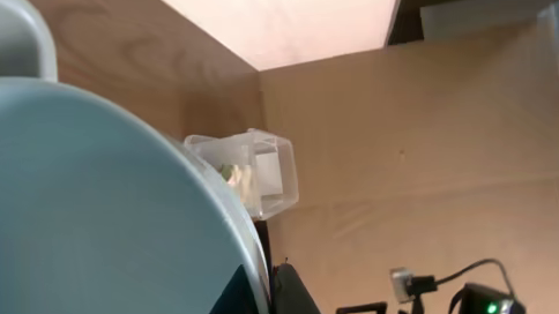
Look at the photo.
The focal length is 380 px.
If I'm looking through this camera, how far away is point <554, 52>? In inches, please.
37.5
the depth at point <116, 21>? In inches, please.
16.4
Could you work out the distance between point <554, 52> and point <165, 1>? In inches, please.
37.2
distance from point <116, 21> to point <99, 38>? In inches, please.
1.8
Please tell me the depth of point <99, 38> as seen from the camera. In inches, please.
15.1
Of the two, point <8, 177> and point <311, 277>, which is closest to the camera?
point <8, 177>
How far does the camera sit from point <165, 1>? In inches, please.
21.8
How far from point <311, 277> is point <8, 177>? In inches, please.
40.0
